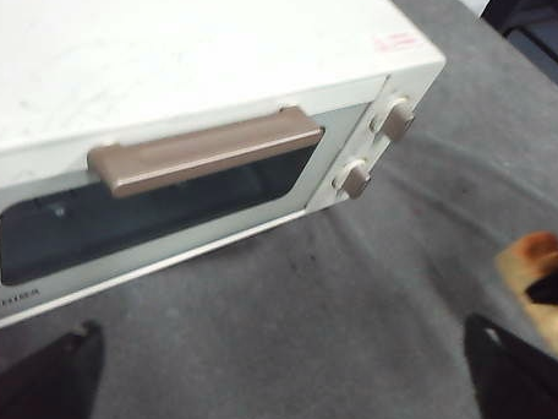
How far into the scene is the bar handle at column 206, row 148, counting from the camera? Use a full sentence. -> In this image, the depth of the bar handle at column 206, row 148 is roughly 11.6 in.
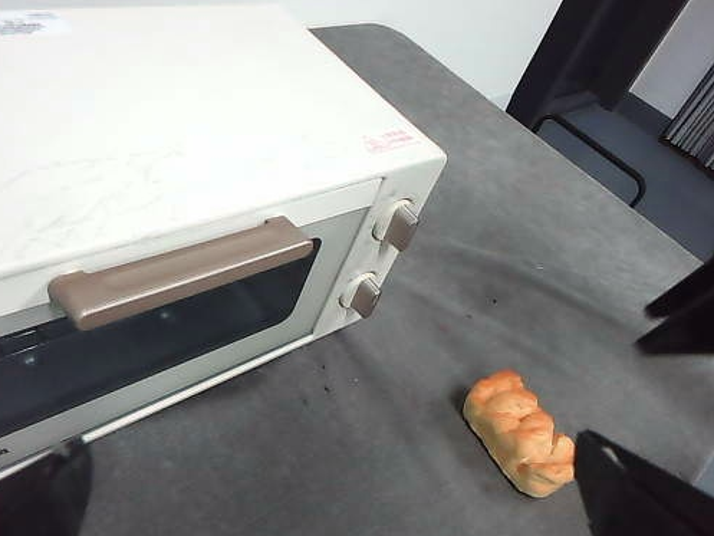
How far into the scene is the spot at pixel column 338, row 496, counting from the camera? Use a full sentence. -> In this image, the depth of the spot at pixel column 338, row 496 is roughly 18.5 in.
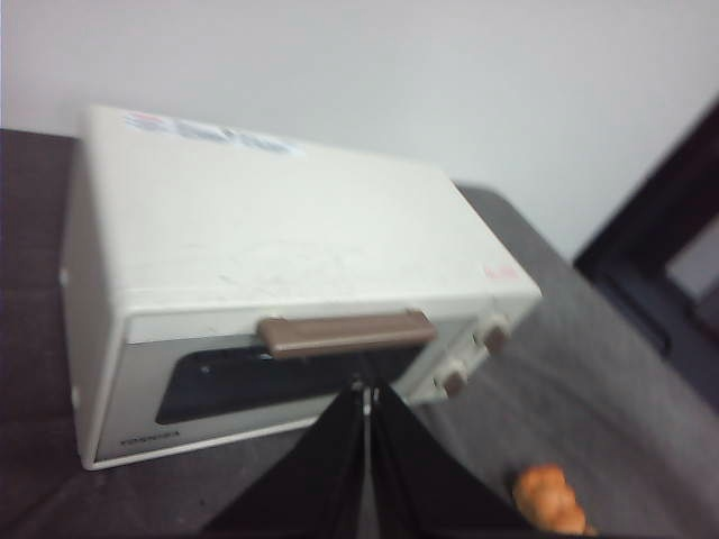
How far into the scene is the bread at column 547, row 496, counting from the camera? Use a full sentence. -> In this image, the depth of the bread at column 547, row 496 is roughly 20.2 in.
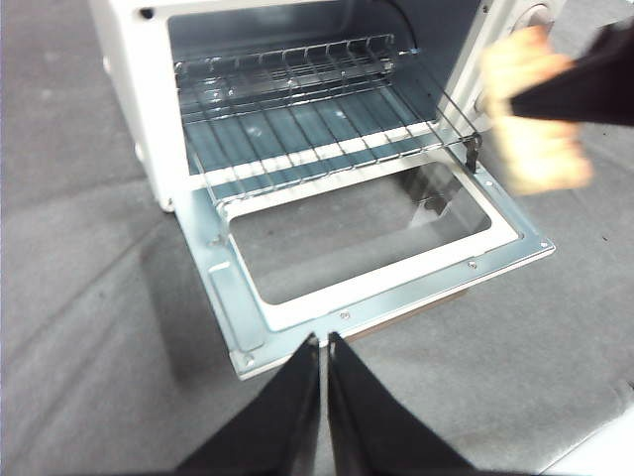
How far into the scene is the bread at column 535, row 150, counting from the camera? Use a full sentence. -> In this image, the depth of the bread at column 535, row 150 is roughly 8.4 in.
